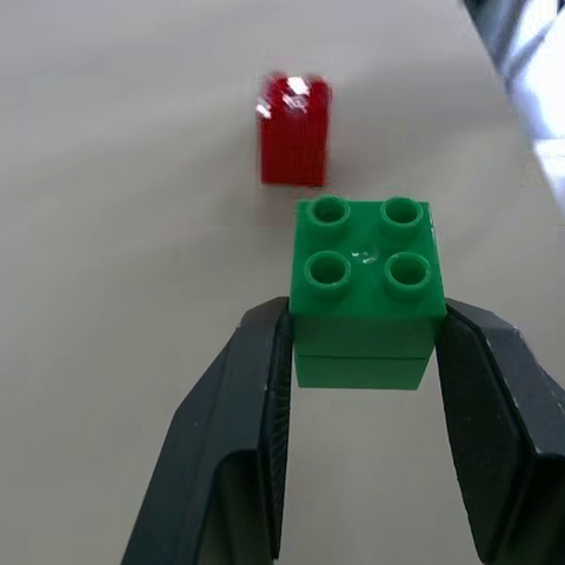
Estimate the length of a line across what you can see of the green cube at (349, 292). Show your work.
Physical size ≈ 3.0 cm
Endpoints: (291, 291), (443, 294)
Size in the image = √((443 - 291)² + (294 - 291)²) = 152 px
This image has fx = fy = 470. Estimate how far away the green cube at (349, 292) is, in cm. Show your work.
Depth = focal length × physical size / size in the image = 470 × 3.0 / 152 = 9.3 cm
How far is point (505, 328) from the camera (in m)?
0.08
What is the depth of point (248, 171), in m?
0.23
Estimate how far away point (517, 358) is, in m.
0.07
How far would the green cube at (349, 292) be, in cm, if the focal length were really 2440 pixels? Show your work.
Depth = focal length × physical size / size in the image = 2440 × 3.0 / 152 = 48.2 cm
